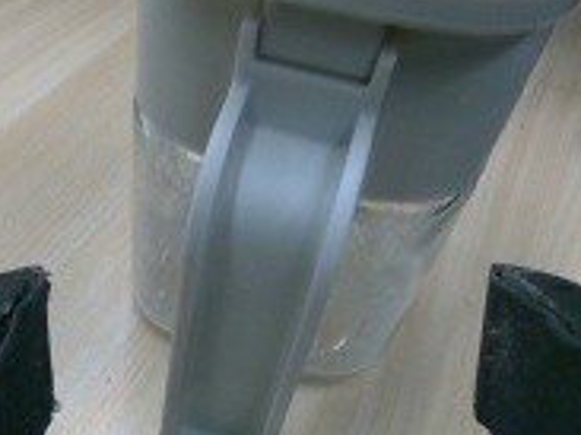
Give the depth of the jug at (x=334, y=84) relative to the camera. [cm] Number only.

10.2

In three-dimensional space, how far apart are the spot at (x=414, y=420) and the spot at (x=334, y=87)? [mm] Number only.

109

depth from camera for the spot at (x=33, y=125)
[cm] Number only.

23.0

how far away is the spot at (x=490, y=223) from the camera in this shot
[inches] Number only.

9.4

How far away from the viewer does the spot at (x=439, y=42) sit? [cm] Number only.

10.1

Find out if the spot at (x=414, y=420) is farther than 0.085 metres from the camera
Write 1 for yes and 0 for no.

1

